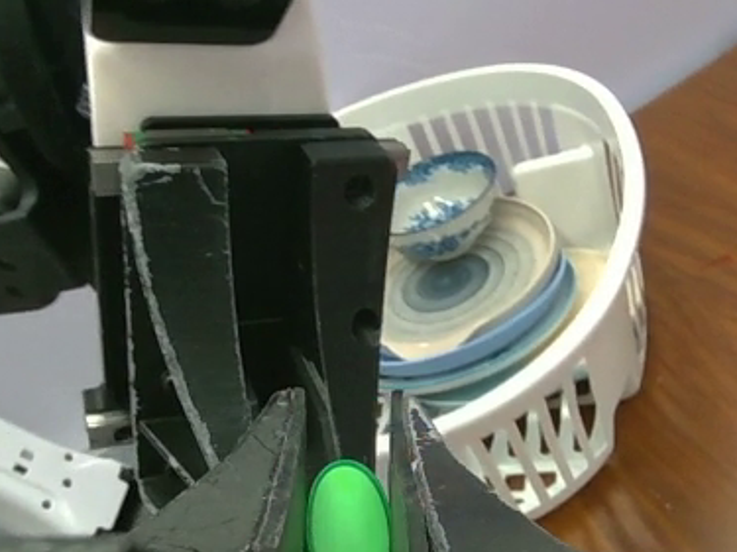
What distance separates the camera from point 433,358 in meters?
0.549

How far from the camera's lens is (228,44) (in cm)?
18.0

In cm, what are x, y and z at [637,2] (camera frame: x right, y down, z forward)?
(27.4, -27.8, 80.5)

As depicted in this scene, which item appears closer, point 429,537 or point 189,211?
point 429,537

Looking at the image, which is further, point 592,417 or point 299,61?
point 592,417

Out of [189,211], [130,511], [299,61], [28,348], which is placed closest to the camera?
[189,211]

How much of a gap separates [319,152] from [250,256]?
1.25 inches

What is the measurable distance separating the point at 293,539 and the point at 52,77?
0.616 ft

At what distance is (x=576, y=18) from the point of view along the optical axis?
789 mm

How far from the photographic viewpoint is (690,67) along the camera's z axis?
0.840 m

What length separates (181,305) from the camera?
16.9cm

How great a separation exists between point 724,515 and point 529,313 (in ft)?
0.593

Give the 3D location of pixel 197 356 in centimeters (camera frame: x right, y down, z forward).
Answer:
(-3.8, 1.8, 17.0)

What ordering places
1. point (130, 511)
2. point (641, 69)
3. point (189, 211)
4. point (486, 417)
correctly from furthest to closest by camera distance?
1. point (641, 69)
2. point (130, 511)
3. point (486, 417)
4. point (189, 211)

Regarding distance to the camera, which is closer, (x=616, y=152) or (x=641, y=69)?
(x=616, y=152)

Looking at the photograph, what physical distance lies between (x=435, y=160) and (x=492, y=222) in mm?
81

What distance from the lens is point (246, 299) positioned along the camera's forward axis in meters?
0.196

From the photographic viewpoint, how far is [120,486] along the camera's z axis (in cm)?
49.6

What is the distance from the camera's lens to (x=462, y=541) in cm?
7.9

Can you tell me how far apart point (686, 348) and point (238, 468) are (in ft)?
1.780

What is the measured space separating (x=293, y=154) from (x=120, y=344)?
7.2 cm

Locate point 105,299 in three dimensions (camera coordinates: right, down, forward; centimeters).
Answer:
(-6.8, 0.6, 19.9)

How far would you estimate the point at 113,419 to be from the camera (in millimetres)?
213
